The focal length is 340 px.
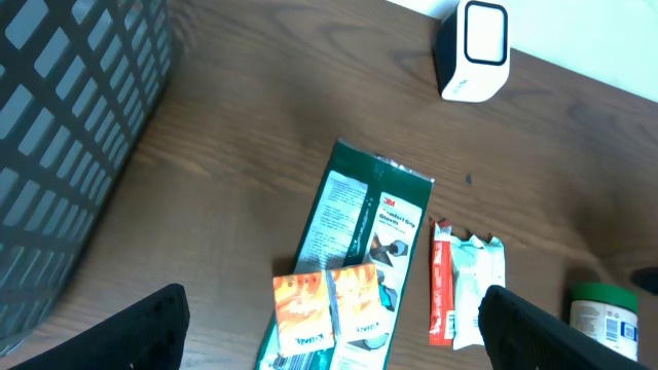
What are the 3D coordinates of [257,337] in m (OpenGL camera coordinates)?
(-0.078, -0.160, -0.349)

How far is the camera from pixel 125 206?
351 millimetres

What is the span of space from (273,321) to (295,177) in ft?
0.541

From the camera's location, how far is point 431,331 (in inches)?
15.66

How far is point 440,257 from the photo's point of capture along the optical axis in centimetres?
40.8

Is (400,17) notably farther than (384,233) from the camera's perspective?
Yes

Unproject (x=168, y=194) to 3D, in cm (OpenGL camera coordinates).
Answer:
(-18.0, -1.0, -36.5)

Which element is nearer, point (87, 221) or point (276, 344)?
point (87, 221)

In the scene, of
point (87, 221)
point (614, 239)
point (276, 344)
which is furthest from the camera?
point (614, 239)

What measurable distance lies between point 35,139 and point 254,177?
0.221 metres

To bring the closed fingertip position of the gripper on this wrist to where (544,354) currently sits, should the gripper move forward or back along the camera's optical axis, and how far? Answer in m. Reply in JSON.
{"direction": "back", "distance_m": 0.027}

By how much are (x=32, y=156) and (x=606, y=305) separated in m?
0.559

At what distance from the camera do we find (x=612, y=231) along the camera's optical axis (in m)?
0.518

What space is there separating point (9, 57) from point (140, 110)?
0.189 meters

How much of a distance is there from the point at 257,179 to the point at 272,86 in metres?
0.128

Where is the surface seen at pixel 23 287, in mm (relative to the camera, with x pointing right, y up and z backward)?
(-223, -73, -239)

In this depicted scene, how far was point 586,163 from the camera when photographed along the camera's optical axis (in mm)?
544

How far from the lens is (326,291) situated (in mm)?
342

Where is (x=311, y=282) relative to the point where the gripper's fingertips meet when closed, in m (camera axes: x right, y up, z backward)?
(-0.021, -0.065, -0.247)

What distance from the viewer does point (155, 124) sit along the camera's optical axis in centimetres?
38.3

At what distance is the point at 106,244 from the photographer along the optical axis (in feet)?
1.104

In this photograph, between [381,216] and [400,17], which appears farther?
[400,17]

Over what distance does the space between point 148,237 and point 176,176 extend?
0.072m

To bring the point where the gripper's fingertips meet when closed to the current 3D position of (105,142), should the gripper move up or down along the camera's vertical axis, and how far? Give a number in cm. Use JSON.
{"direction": "up", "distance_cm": 7.1}

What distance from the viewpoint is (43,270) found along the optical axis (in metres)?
0.260

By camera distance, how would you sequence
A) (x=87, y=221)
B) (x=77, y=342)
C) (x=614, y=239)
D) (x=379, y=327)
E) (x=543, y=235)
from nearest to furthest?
1. (x=77, y=342)
2. (x=87, y=221)
3. (x=379, y=327)
4. (x=543, y=235)
5. (x=614, y=239)

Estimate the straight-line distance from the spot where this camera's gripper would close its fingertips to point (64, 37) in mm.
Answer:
205
